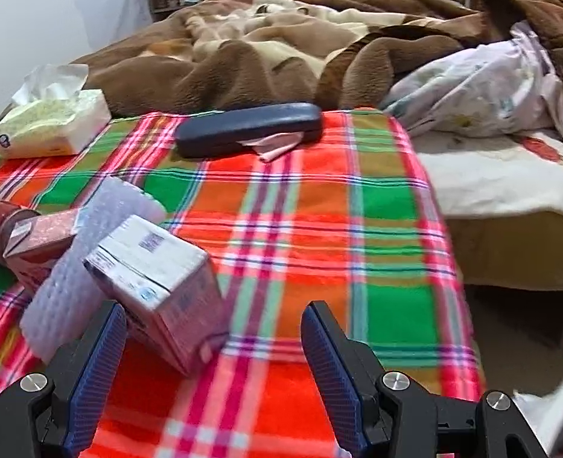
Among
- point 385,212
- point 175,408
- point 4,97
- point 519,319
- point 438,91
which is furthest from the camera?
point 4,97

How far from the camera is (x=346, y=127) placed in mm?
378

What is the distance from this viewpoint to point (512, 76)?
1.758 feet

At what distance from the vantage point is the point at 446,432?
7.0 centimetres

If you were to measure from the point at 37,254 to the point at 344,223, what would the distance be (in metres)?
0.209

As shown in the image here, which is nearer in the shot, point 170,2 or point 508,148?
point 508,148

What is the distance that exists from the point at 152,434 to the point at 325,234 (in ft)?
0.560

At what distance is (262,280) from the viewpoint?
233 mm

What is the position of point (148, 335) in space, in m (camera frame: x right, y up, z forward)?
(-0.064, -0.054, 0.170)

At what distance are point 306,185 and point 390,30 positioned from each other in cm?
50.6

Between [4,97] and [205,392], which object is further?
[4,97]

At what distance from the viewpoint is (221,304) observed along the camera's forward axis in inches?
6.95

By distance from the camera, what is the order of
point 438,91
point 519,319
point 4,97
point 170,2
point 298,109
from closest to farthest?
point 298,109 → point 438,91 → point 519,319 → point 4,97 → point 170,2

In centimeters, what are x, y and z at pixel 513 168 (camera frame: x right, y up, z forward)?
(38.4, 9.1, 51.5)

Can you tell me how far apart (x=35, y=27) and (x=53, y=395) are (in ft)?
5.481

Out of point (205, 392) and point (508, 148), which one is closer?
point (205, 392)

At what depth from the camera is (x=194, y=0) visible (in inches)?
77.53

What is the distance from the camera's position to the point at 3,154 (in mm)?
373

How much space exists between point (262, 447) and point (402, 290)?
0.406ft

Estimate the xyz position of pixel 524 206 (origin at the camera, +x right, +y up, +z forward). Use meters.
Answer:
(0.366, 0.028, 0.468)

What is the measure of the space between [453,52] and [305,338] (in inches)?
25.96

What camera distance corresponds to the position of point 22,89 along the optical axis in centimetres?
38.3

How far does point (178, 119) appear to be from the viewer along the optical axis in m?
0.412
